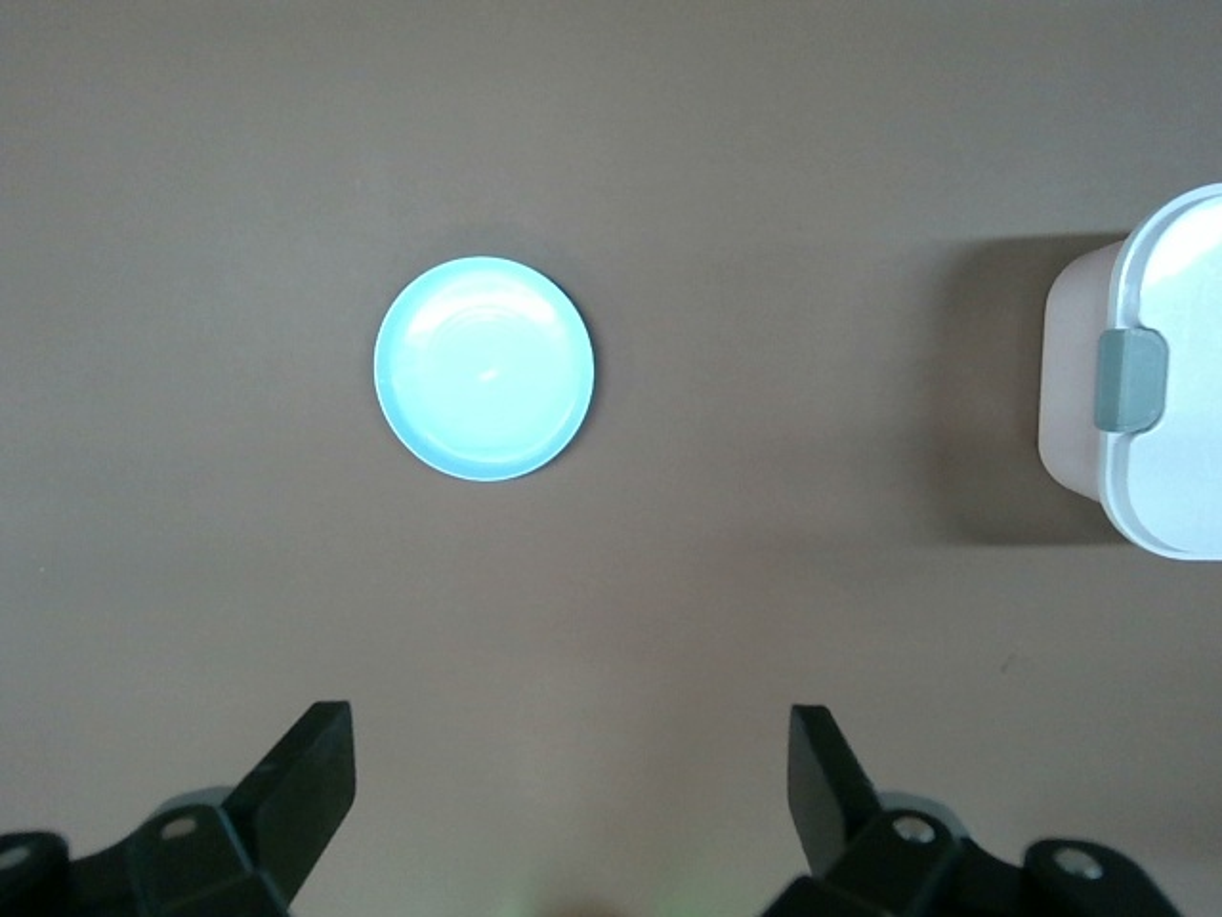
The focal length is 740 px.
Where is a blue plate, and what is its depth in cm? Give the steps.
Position in the image: (484, 365)
Endpoints: (484, 256), (484, 480)
Span in the image = 480 - 256 = 224 px
Actual span ≈ 18.6 cm
Distance = focal length × actual span / span in the image = 740 × 18.6 / 224 = 61.4 cm
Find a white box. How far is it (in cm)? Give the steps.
Position in the image: (1146, 373)
Endpoints: (1130, 235), (1130, 539)
Span in the image = 539 - 235 = 304 px
Actual span ≈ 19.5 cm
Distance = focal length × actual span / span in the image = 740 × 19.5 / 304 = 47.5 cm
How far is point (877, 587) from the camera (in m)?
0.648
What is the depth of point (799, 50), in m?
0.585
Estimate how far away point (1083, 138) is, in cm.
58.6
